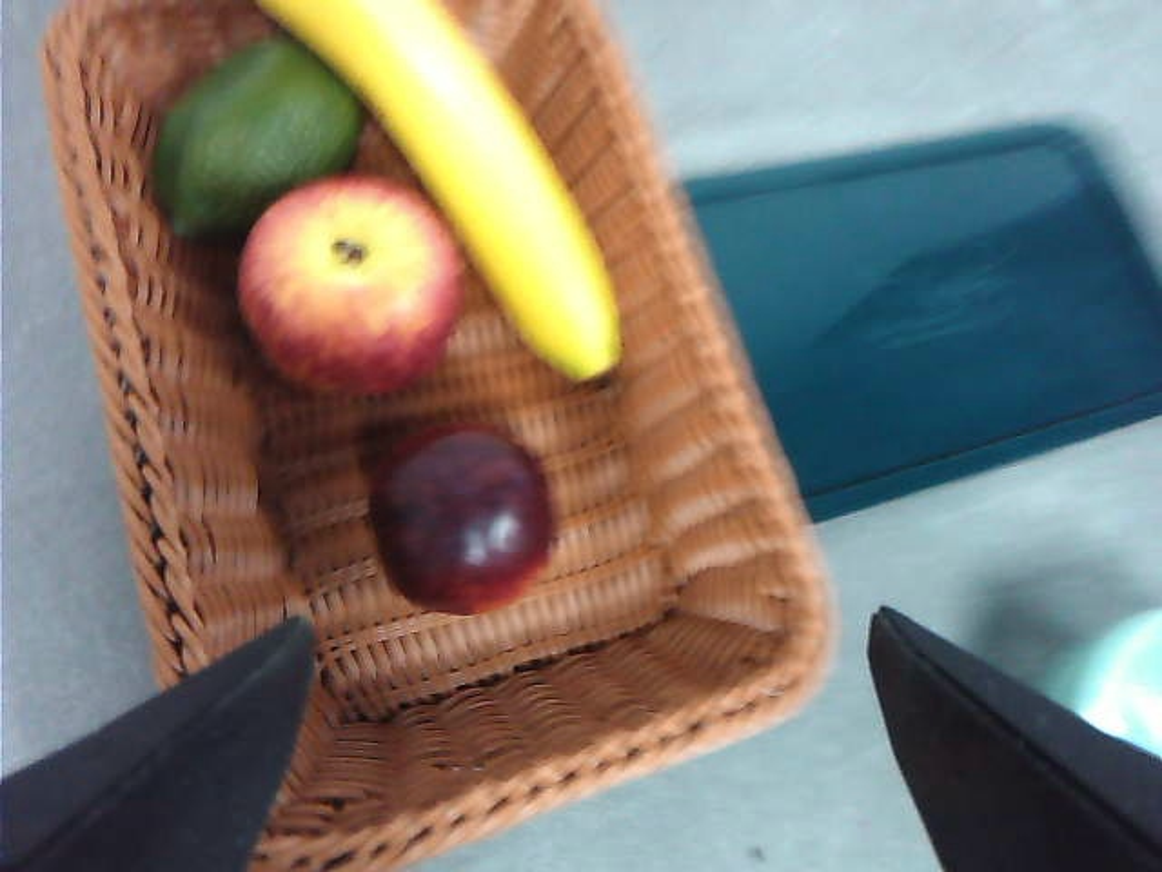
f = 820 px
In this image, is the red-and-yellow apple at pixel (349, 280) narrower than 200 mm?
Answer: Yes
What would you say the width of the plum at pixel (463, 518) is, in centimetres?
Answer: About 5.9 cm, judging by the image.
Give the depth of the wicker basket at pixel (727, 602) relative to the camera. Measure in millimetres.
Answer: Its depth is about 289 mm.
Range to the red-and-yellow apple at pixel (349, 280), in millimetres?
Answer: Close to 247 mm.
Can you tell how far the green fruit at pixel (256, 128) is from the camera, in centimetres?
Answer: 27.2 cm or so.
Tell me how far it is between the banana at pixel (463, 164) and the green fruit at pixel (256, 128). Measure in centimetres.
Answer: Approximately 6.7 cm.
